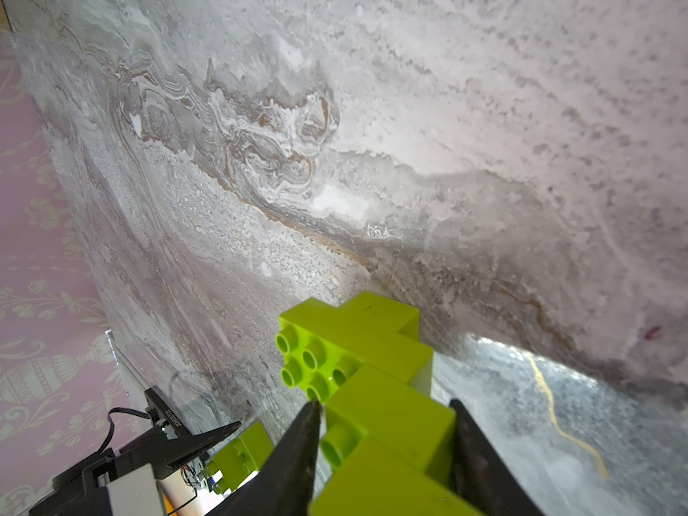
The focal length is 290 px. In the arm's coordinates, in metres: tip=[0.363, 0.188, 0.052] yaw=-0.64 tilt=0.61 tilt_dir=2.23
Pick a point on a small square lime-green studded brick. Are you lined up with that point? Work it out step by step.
Small square lime-green studded brick: pixel (376, 407)
Where the gripper would land, going straight down: (433, 348)
Gap right in the image ≈ 0.007 m (as if seen from straight overhead; perspective puts the point's pixel left of the landing spot)
Gap up in the image ≈ 0.016 m (as if seen from straight overhead; perspective puts the point's pixel below the landing spot)
Image right, in the arm's axes = (cos(yaw), sin(yaw)) = (cos(-0.64), sin(-0.64)) = (0.802, -0.597)
Image up, in the arm's axes = (-sin(yaw), cos(yaw)) = (0.597, 0.802)
Move = gap right * image right + gap up * image up = 0.007 * (0.802, -0.597) + 0.016 * (0.597, 0.802) = (0.015, 0.009) m
New position = tip + move = (0.363, 0.188) + (0.015, 0.009) = (0.378, 0.197) m
Distance to move = sqrt(0.015^2 + 0.009^2) = 0.017 m
Lined up (within 0.02 m)? 0.017 < 0.02, so yes
